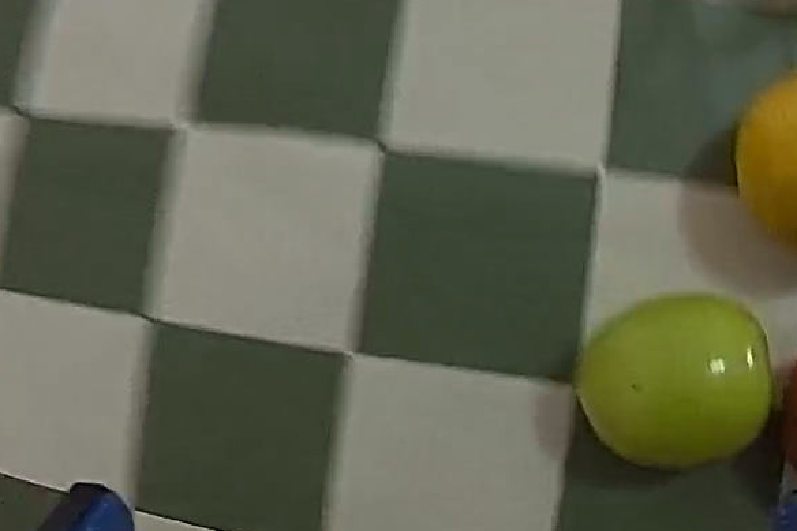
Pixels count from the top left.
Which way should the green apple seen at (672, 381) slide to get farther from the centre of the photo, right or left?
right

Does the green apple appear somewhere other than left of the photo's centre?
yes

